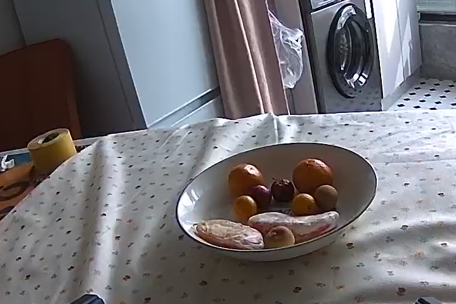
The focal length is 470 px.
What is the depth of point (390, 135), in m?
0.64
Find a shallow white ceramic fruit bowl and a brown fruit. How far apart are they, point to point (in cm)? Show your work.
Shallow white ceramic fruit bowl: pixel (205, 198), depth ≈ 53.2 cm
Brown fruit: pixel (311, 175), depth ≈ 51.1 cm
Difference in the image plane ≈ 11.9 cm
Depth difference = 53.2 − 51.1 = 2.1 cm
Distance = √(difference in the image plane² + depth difference²) = √(11.9² + 2.1²) = 12.1 cm
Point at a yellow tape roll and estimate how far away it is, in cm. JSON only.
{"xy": [51, 149], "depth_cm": 75.3}
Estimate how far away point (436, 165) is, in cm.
54.1
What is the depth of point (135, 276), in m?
0.47
